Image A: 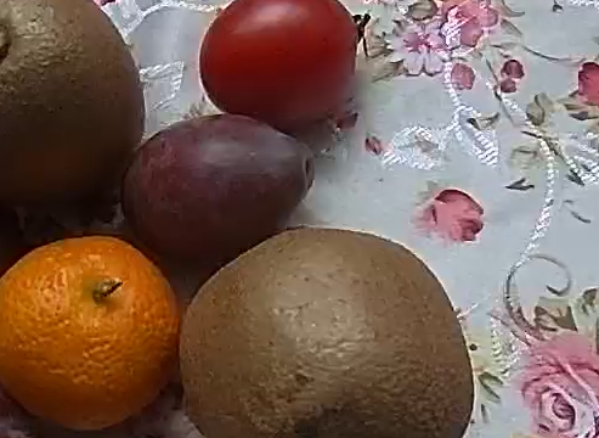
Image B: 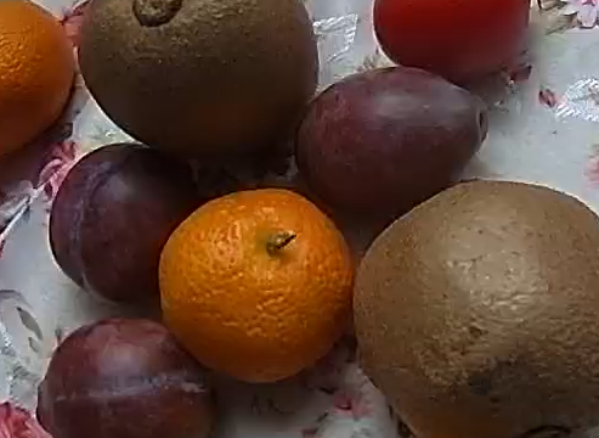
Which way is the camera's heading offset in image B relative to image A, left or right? Left
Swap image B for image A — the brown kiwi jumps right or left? Left
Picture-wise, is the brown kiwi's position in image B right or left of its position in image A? Right
